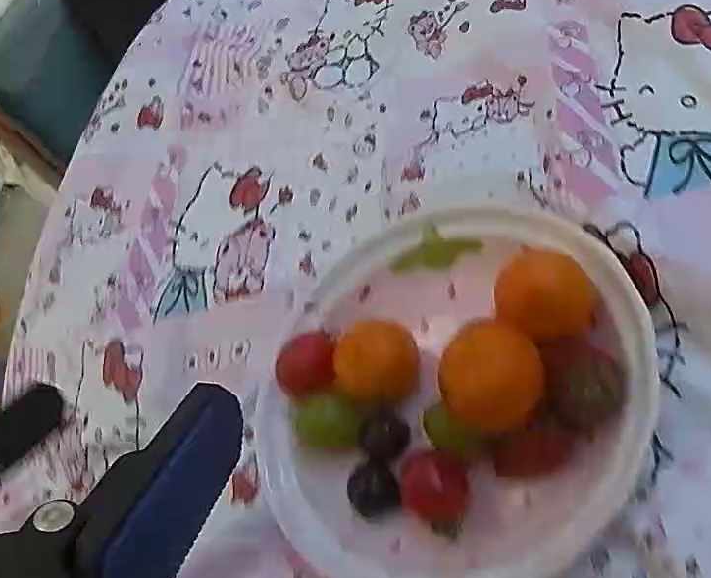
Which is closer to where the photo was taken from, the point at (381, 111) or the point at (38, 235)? point at (381, 111)
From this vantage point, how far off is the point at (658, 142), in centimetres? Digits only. 26.4
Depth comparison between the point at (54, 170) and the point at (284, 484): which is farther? point at (54, 170)
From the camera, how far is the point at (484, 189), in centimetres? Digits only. 31.1
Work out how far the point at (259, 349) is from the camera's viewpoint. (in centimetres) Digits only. 34.6
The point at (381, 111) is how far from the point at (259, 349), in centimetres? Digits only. 17.7
